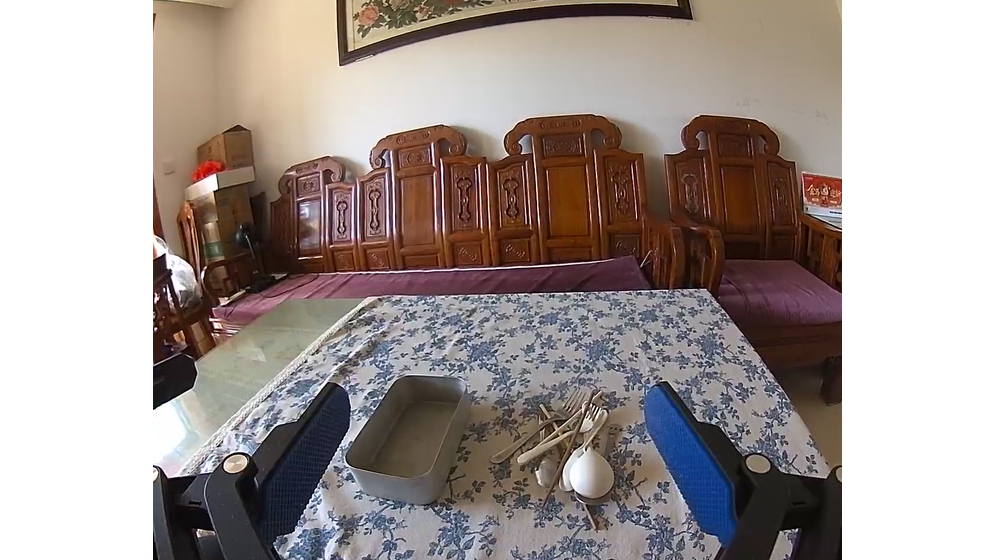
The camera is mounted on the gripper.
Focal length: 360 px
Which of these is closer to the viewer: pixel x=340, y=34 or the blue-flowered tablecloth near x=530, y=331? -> The blue-flowered tablecloth near x=530, y=331.
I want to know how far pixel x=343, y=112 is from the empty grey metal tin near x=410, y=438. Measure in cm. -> 182.1 cm.
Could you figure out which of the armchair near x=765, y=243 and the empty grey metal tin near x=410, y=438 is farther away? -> The armchair.
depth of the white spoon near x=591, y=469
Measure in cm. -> 37.3 cm.
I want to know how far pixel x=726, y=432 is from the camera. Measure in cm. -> 40.7 cm.
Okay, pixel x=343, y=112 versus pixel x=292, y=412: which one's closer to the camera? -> Pixel x=292, y=412.
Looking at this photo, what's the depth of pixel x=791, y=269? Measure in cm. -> 114.5 cm.
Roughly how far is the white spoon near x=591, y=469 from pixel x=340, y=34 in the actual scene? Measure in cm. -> 220.5 cm.
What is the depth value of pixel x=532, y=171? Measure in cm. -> 155.5 cm.
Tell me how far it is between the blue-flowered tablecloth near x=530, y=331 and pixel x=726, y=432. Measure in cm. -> 45.9 cm.
